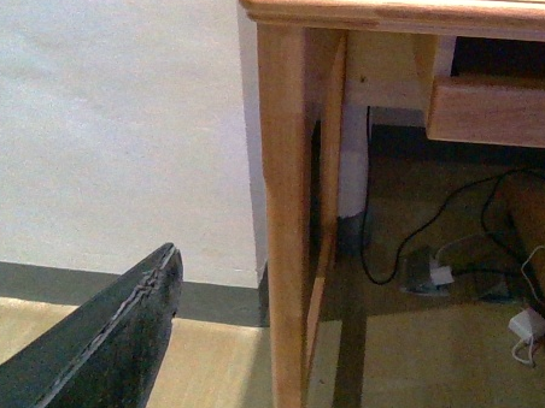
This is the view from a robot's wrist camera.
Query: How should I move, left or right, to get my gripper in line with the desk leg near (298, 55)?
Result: The desk leg near (298, 55)? left.
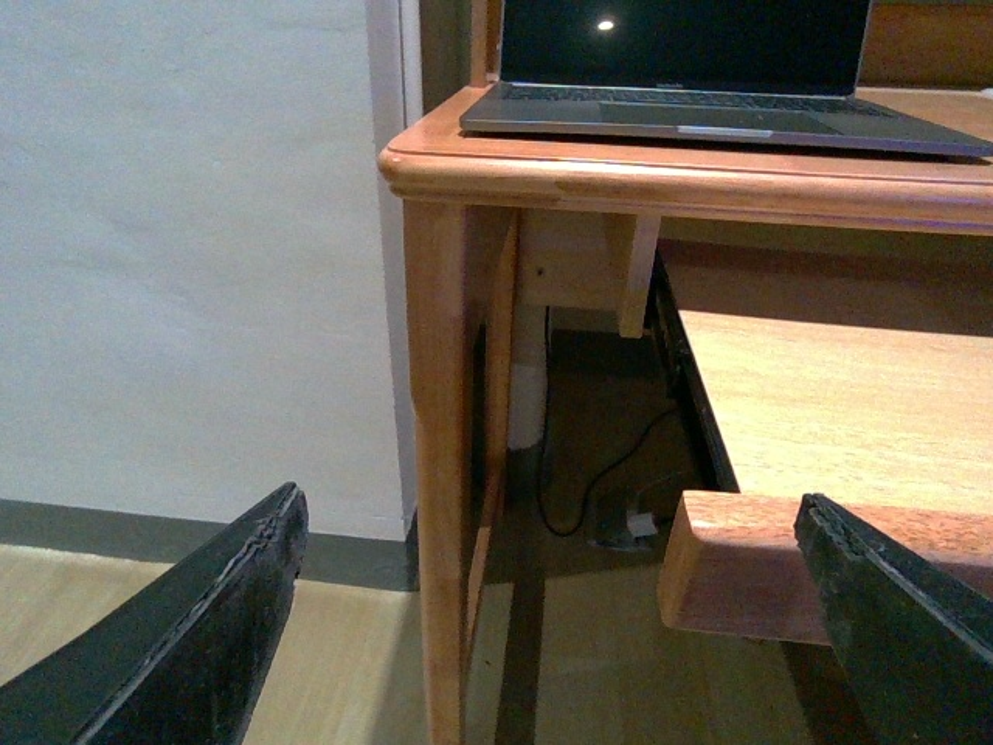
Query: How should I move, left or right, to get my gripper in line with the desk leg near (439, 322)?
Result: The desk leg near (439, 322)? left.
